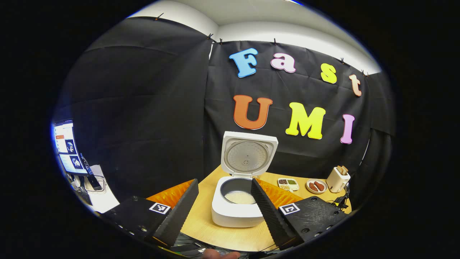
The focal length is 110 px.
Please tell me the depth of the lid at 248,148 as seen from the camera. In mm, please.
454 millimetres

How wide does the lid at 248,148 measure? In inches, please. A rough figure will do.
9 inches

